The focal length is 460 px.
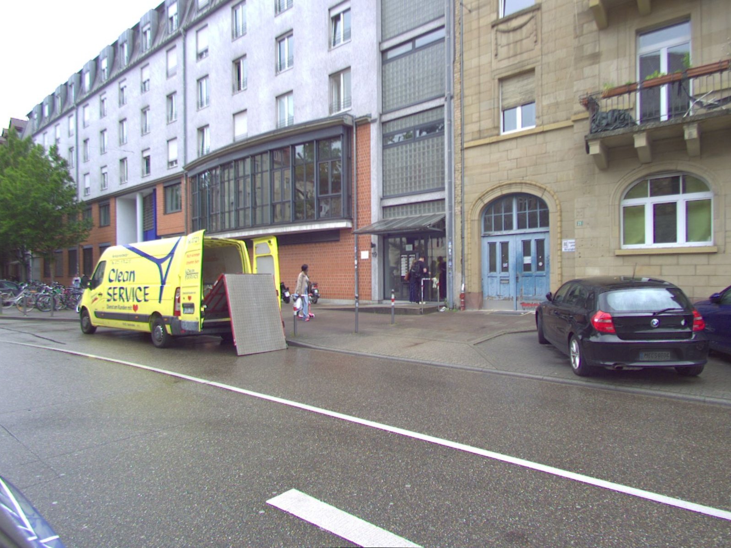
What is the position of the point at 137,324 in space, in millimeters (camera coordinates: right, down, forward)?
(-5364, 1150, 10855)

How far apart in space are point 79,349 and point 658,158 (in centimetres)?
1447

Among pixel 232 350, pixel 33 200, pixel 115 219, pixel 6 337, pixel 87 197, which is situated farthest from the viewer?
pixel 87 197

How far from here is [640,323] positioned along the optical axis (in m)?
6.05

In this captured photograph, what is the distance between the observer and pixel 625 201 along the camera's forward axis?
1191 cm

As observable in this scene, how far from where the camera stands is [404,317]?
553 inches

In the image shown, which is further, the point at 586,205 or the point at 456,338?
the point at 586,205

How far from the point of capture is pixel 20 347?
10.7m

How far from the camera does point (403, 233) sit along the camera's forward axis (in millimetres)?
17324

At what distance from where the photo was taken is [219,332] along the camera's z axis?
34.1 ft

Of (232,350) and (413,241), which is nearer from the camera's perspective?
(232,350)

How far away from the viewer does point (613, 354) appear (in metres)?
6.12

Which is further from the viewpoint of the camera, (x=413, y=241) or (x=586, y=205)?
(x=413, y=241)

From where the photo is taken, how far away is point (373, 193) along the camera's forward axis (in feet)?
58.4

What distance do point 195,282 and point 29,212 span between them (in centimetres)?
2883

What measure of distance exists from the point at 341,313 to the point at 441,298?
15.2 feet

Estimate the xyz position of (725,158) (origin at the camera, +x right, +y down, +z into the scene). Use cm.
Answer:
(831, -259, 1034)

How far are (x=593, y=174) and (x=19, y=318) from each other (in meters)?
20.8

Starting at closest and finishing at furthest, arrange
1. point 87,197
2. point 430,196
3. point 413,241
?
point 430,196, point 413,241, point 87,197

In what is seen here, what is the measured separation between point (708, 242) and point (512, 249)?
5.08m

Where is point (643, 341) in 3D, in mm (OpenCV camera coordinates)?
(3686, 876, 5972)

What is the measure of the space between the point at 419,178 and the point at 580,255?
6.51 meters

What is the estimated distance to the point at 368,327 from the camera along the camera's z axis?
1212 cm
